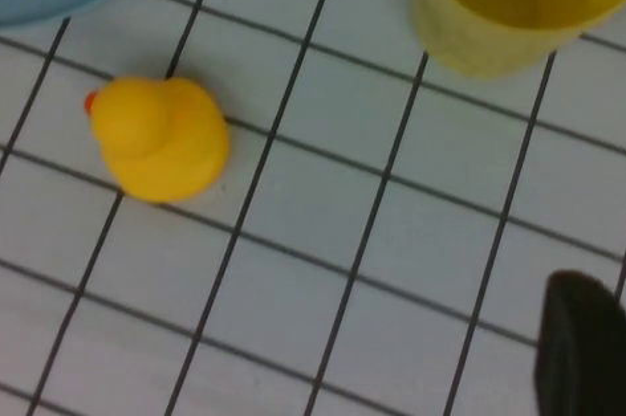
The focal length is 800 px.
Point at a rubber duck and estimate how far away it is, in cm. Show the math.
Pixel: (159, 130)
Edge pixels: (142, 78), (183, 199)
Apparent size = √((183 - 142)² + (199 - 78)²) = 128 px
Physical size ≈ 4.8 cm
Depth = focal length × physical size / apparent size = 800 × 4.8 / 128 = 30.0 cm
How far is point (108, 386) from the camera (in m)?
0.298
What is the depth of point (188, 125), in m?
0.305
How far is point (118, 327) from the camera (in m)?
0.303
